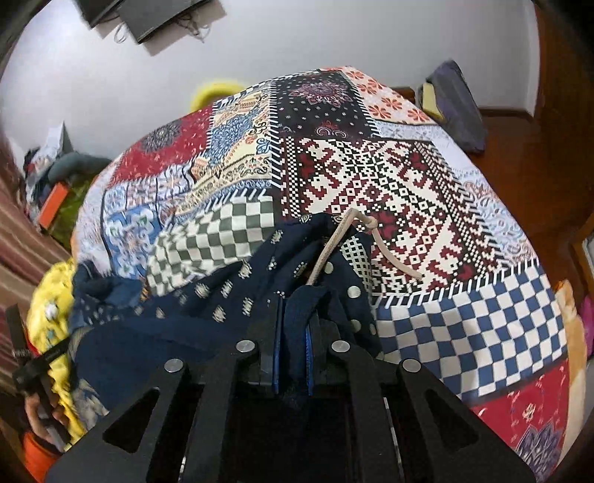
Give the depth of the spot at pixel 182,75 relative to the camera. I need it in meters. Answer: 0.785 m
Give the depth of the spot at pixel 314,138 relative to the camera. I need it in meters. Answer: 0.277 m
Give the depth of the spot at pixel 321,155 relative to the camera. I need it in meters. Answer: 0.270 m
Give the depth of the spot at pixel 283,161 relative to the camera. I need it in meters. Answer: 0.258 m
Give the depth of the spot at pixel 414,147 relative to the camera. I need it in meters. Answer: 0.265 m
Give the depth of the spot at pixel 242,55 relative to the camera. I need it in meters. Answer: 0.754 m
